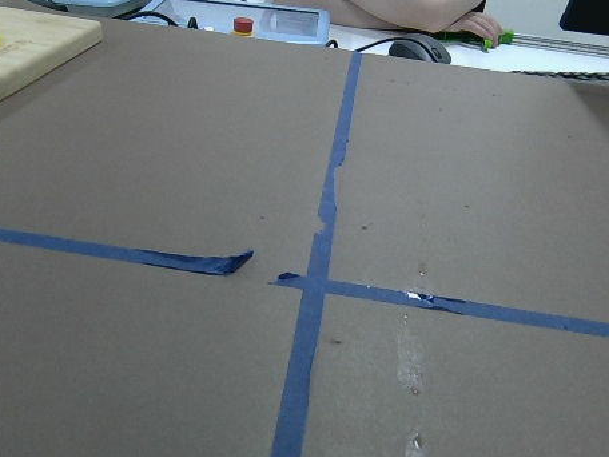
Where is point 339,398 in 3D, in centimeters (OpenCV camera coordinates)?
(1.3, 6.3, 22.7)

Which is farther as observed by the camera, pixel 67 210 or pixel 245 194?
pixel 245 194

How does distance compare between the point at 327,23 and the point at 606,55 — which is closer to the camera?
the point at 327,23

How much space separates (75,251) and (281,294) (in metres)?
0.10

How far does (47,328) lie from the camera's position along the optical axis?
9.48 inches

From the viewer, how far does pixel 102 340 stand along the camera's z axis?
0.24 m

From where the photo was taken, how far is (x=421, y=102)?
52.3 centimetres

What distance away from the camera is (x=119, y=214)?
0.32 m

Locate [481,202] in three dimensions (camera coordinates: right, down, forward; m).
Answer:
(0.107, -0.016, 0.377)

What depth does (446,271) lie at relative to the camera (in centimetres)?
30.8

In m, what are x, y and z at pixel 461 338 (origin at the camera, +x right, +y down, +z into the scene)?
(0.067, 0.047, 0.265)

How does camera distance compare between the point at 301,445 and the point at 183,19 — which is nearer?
the point at 301,445

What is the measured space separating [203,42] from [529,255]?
39.7 cm

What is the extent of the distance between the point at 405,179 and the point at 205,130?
14.0cm

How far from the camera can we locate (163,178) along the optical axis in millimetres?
357

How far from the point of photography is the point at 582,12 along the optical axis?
2.116ft

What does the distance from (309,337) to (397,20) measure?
3.200 feet

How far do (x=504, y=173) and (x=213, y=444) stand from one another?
0.960 feet

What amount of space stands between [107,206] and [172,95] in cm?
17.2

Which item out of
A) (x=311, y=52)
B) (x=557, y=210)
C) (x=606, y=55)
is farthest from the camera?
(x=606, y=55)

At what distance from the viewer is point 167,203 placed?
1.095ft

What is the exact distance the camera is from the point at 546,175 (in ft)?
1.39

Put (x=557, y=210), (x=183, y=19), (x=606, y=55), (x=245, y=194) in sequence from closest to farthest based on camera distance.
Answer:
(x=245, y=194)
(x=557, y=210)
(x=183, y=19)
(x=606, y=55)
